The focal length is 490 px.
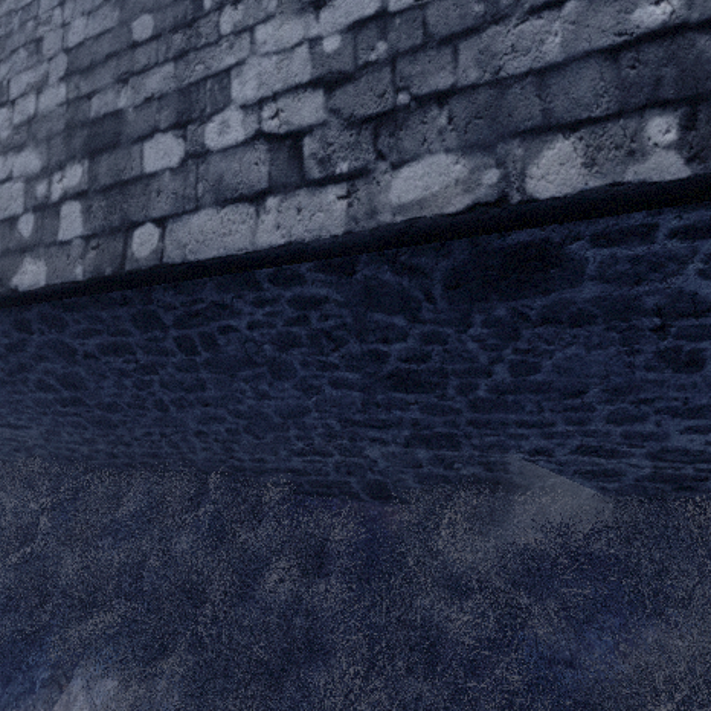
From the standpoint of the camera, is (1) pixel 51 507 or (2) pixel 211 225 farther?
(1) pixel 51 507

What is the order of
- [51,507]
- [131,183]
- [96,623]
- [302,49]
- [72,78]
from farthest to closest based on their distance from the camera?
1. [51,507]
2. [96,623]
3. [72,78]
4. [131,183]
5. [302,49]

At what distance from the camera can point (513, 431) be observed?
3569 mm

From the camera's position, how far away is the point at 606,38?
2.20 meters

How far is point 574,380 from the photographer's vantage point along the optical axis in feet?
10.3

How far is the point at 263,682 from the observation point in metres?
3.53

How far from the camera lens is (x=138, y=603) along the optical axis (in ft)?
14.2

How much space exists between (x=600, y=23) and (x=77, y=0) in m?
3.81

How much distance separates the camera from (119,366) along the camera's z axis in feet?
14.0

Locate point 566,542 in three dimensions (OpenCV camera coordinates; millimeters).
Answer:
(1530, 1363, 3730)

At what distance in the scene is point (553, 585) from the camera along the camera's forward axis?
3.55 m

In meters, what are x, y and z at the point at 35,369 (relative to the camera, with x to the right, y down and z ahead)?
(-3.22, 0.14, 4.69)

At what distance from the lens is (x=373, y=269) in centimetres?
292

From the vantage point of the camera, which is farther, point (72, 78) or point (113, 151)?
point (72, 78)

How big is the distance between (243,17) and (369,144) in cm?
134

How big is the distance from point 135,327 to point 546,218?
10.2 ft

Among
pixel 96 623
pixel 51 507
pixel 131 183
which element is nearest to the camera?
pixel 131 183

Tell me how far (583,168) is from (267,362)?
2.44 metres

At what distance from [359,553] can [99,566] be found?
8.17 ft

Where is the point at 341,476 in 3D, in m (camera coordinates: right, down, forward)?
(-0.15, 1.12, 4.56)

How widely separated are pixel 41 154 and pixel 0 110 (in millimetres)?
795

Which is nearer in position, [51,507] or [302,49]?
[302,49]

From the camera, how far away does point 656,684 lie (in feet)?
9.47
